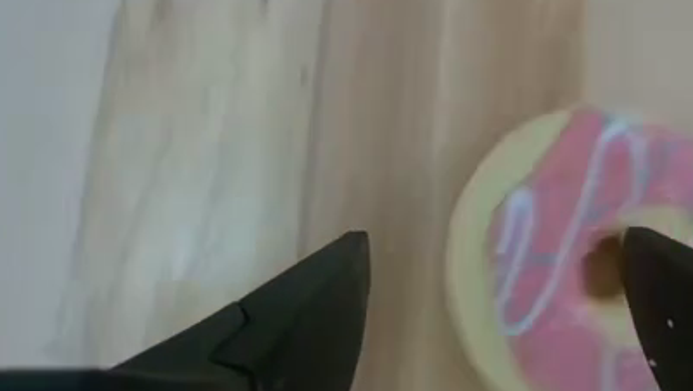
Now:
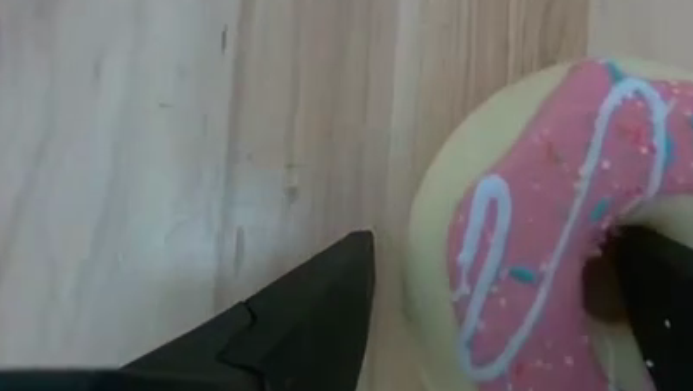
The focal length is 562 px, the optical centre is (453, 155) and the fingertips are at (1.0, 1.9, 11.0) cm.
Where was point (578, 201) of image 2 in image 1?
[581, 209]
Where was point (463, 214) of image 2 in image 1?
[500, 215]
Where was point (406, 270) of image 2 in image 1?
[449, 256]
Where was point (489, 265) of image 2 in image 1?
[519, 253]
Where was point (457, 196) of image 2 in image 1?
[492, 200]
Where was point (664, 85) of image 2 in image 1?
[640, 128]
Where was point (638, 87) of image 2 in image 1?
[622, 129]
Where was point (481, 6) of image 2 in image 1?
[502, 57]
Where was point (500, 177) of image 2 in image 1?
[526, 190]
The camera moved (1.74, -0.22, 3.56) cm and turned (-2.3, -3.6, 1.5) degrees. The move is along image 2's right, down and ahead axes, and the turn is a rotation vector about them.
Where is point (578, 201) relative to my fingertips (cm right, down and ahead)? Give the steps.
Same point in image 1: (581, 209)
Lens distortion: small
Without the rotation = (581, 209) rotated by (2.3, 3.6, -1.5) degrees = (619, 183)
Disparity in x = 619 - 578 = 41 px
Pixels from centre = 619 - 453 = 166 px
Depth = (focal length × move right - pixels from centre × move ahead) / disparity = (562 × 1.74 - 166 × 3.56) / 41 = (977.88 - 590.96) / 41 = 386.92 / 41 = 9.4 cm
Right of the camera = (x - centre x) × depth / focal length = (578 - 453) × 9.4 / 562 = 2.1 cm
Down from the camera = (y - centre y) × depth / focal length = (201 - 155) × 9.4 / 562 = 0.8 cm
From the fingertips = (right, down, depth) - fingertips = (2.1, 0.8, 9.4) - (1.0, 1.9, 11.0) = (1.1, -1.1, -1.6) cm
Would the fingertips close on that exact spot? maybe
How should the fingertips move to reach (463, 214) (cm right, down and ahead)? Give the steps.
Same point in image 1: (500, 215)
Lens distortion: small
Without the rotation = (500, 215) rotated by (2.3, 3.6, -1.5) degrees = (537, 191)
Disparity in x = 537 - 463 = 74 px
Pixels from centre = 537 - 453 = 84 px
Depth = (focal length × move right - pixels from centre × move ahead) / disparity = (562 × 1.74 - 84 × 3.56) / 74 = (977.88 - 299.04) / 74 = 678.84 / 74 = 9.2 cm
Right of the camera = (x - centre x) × depth / focal length = (463 - 453) × 9.2 / 562 = 0.2 cm
Down from the camera = (y - centre y) × depth / focal length = (214 - 155) × 9.2 / 562 = 1.0 cm
From the fingertips = (right, down, depth) - fingertips = (0.2, 1.0, 9.2) - (1.0, 1.9, 11.0) = (-0.8, -0.9, -1.8) cm
Would the fingertips close on that exact spot? maybe
